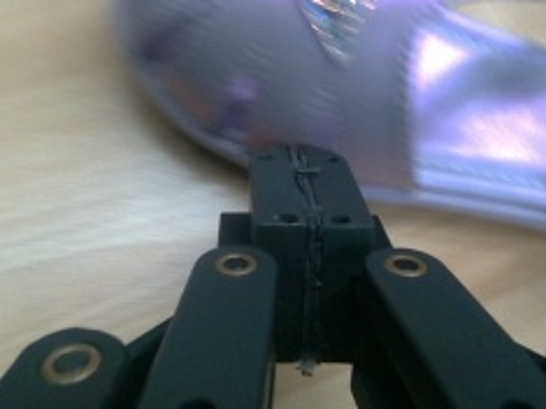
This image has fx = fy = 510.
What's the length of the vector from point [124, 210] to point [247, 307] in inches? Return JSON.
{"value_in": 2.4}
Which one is closer up, point [70, 45] or point [368, 405]? Return JSON.
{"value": "point [368, 405]"}
Of point [124, 210] and point [247, 307], which lies nearer to the camera? Return JSON.
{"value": "point [247, 307]"}
Point [528, 149] is how far from point [368, 405] in inches? Return JSON.
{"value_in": 2.9}
Which sits in front relative to the camera, point [324, 263] or point [528, 149]? Return JSON.
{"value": "point [324, 263]"}
Could you estimate how far point [435, 115] is from the camera in inches? Return JSON.
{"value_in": 4.5}
What is the distance between point [324, 263] and point [435, 115], measured point to point in inches? Return JSON.
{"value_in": 2.1}
